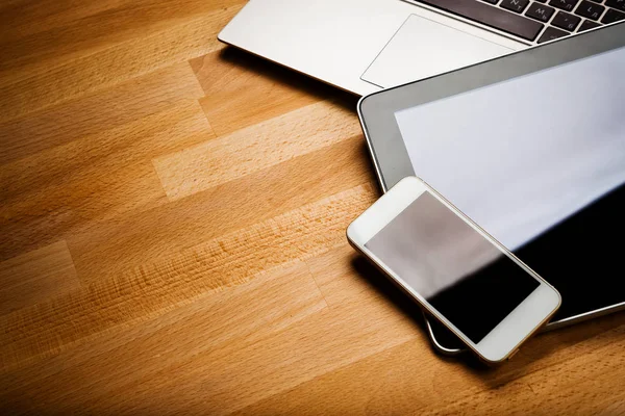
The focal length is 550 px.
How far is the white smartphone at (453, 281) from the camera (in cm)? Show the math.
Edges: (376, 200), (534, 334)
Real size parallel to the image plane ≈ 17.1 cm
Size in pixels = √((534 − 376)² + (334 − 200)²) = 207 px
Distance from the camera = focal length × real size / size in pixels = 550 × 17.1 / 207 = 45.4 cm
